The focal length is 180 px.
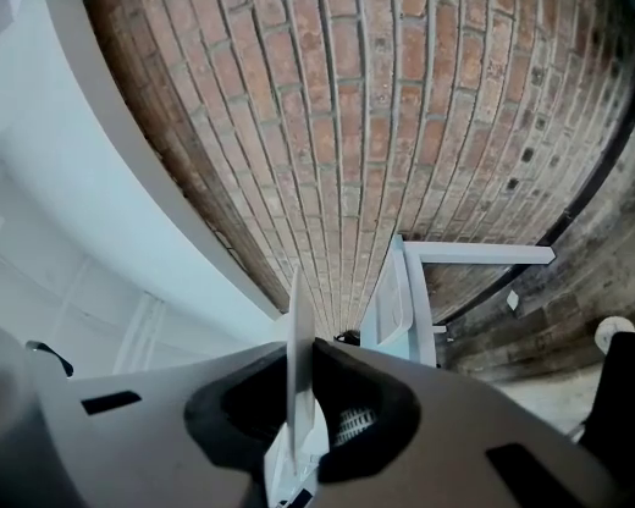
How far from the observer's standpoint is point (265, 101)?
0.31m

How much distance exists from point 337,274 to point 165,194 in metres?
0.75

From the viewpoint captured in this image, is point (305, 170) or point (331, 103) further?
point (305, 170)

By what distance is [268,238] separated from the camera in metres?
0.71

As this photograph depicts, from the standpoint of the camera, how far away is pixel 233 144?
398mm

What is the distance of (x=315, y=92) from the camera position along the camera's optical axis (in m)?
0.29

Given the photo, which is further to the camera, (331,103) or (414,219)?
(414,219)

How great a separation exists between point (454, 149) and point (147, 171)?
773 millimetres

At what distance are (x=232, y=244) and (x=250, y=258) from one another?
4.60 inches

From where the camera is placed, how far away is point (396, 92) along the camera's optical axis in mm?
270

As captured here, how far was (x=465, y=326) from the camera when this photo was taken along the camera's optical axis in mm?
1107

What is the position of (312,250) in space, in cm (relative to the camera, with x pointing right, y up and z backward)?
(-2.2, 1.2, -74.4)

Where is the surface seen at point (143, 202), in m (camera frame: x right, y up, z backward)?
(-0.501, 0.148, -0.396)

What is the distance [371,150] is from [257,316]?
1.28 metres

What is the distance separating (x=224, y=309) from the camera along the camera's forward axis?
1.30 meters

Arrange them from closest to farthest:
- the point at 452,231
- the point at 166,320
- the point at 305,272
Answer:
the point at 452,231 < the point at 305,272 < the point at 166,320

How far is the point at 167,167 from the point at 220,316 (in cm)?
153.1

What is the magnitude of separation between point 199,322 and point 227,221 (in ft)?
8.55

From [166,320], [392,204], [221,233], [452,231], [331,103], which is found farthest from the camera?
[166,320]

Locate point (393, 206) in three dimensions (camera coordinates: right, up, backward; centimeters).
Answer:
(22.3, 13.6, -50.8)

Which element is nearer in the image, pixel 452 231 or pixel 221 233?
pixel 452 231

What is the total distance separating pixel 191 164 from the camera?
1.459ft

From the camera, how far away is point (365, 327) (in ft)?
3.98
